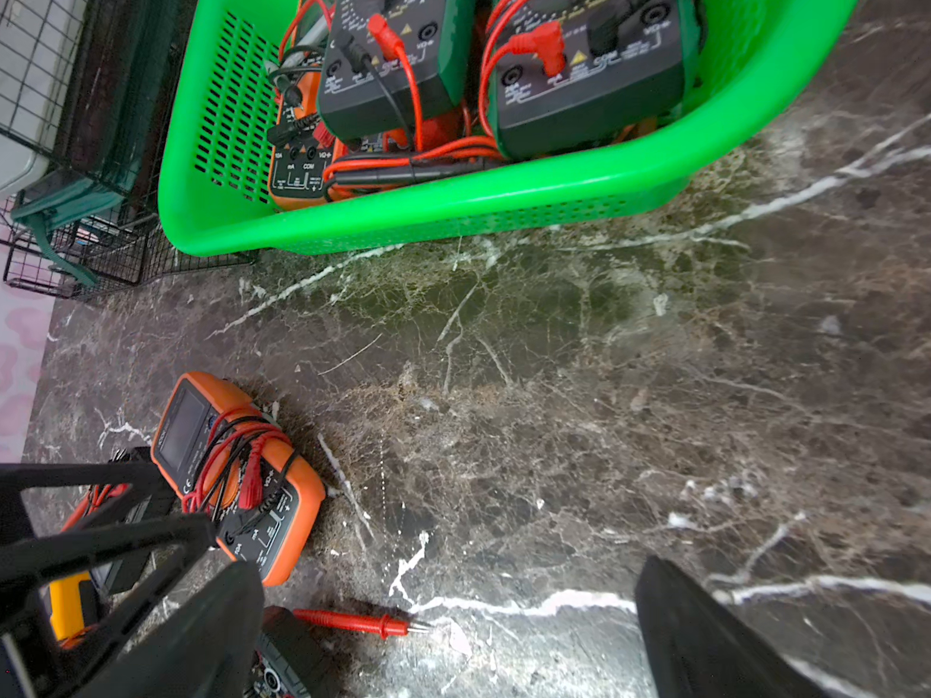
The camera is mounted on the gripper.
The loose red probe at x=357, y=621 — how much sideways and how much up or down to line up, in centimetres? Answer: 5.9 cm left / 16.6 cm down
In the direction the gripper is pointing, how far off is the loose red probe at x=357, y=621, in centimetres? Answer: 9.4 cm
